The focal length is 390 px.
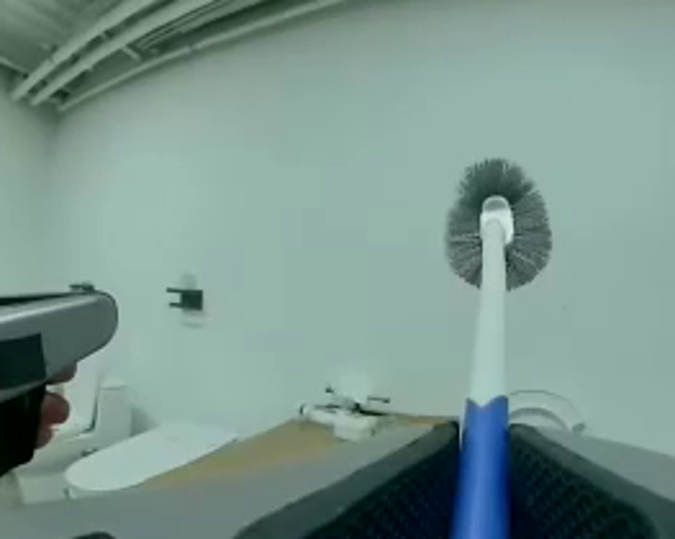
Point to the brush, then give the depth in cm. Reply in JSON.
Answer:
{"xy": [494, 340], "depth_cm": 12.9}

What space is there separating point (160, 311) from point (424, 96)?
1.713 meters

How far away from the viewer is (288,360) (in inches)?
66.19

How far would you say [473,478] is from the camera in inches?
3.82

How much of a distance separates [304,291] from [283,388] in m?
0.422

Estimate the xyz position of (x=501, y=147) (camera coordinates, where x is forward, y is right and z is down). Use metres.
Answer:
(1.264, 0.569, -0.447)

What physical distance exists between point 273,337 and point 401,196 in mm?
808

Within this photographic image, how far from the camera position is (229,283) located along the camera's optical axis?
188.5 cm

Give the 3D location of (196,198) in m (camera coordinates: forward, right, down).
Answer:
(2.065, -0.731, -0.347)

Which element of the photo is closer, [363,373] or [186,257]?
[363,373]

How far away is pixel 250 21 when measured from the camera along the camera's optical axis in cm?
192.3

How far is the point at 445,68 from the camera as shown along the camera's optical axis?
4.626 ft

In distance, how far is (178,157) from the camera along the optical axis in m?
2.191

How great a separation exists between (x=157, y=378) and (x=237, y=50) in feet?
5.836

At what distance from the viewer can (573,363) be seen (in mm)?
1086

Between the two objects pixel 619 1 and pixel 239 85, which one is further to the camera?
pixel 239 85

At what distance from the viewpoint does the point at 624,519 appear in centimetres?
5.0
